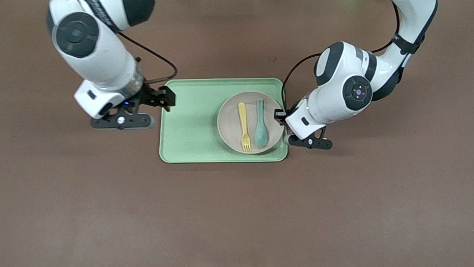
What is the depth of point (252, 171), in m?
1.074
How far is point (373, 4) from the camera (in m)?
1.266
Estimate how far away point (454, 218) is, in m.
1.017
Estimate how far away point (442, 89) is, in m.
1.154
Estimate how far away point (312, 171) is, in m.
1.068
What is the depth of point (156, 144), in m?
1.101
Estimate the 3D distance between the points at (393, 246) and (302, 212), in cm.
25.8
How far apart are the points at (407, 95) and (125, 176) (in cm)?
90.1
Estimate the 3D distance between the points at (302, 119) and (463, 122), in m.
0.605
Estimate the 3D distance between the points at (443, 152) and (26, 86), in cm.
131.2
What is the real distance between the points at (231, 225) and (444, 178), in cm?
62.9
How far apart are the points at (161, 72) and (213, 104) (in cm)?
20.8
